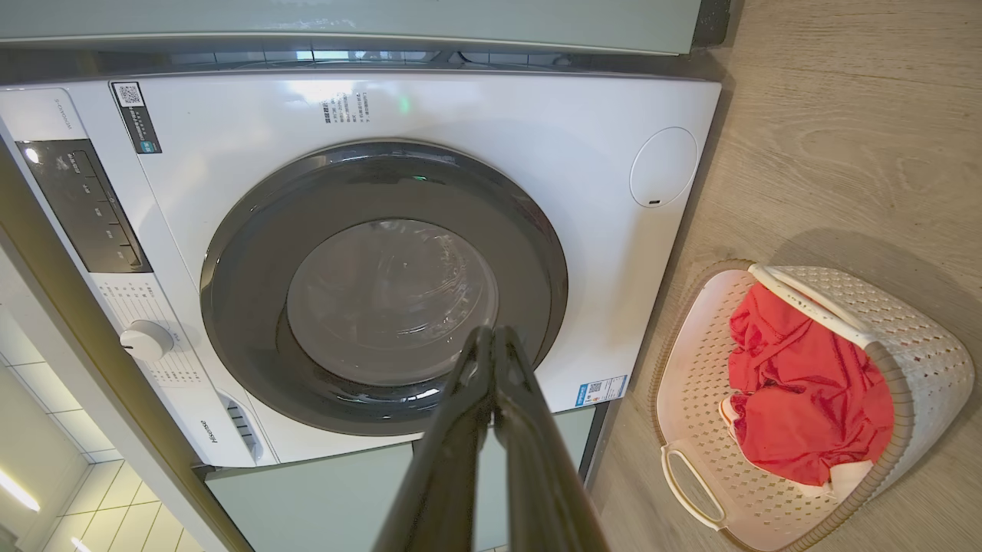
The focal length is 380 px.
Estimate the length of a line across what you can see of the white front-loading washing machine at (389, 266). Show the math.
Real size: about 80.6 cm
Edge pixels: (80, 270), (665, 264)
Apparent size = sqrt((665 - 80)^2 + (270 - 264)^2) = 585 px
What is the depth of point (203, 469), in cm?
62.7
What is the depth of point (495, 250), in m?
0.510
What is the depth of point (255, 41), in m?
0.373
